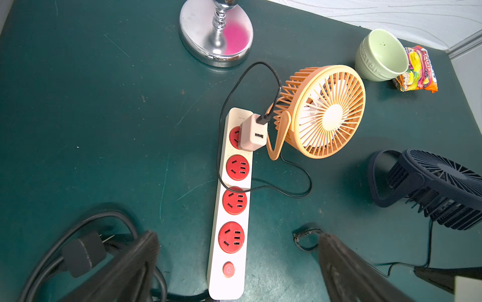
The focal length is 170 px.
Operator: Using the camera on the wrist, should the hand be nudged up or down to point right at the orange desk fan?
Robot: Up
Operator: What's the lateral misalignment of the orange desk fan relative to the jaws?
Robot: Right: 11.2 centimeters
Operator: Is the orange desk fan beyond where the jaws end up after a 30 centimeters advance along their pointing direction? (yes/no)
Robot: No
